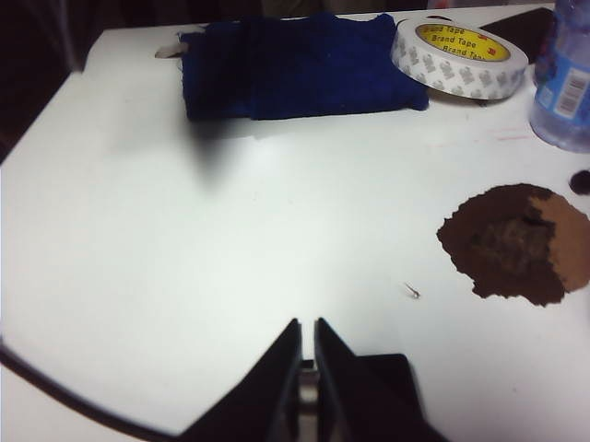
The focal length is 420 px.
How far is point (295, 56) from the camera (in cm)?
40.2
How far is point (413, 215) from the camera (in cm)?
25.7
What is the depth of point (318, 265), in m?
0.233
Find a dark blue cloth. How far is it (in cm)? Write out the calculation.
Location: (323, 63)
Edge pixels: (184, 73), (390, 60)
Apparent size = √((390 - 184)² + (73 - 60)²) = 206 px
Real size ≈ 19.2 cm
Depth = focal length · real size / apparent size = 420 · 19.2 / 206 = 39.1 cm
